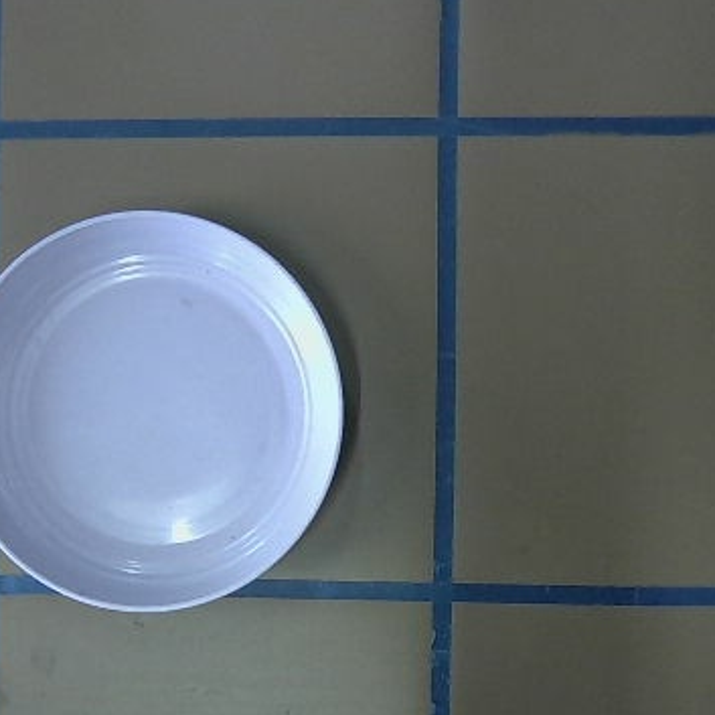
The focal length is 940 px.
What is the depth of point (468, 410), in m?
0.47
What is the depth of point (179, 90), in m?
0.48
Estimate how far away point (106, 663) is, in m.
0.49
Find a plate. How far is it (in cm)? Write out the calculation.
Position in the image: (146, 391)
Opposite edges: (144, 211), (144, 610)
Apparent size = 610 - 211 = 399 px
True size ~ 19.6 cm
Depth = focal length * true size / apparent size = 940 * 19.6 / 399 = 46.2 cm
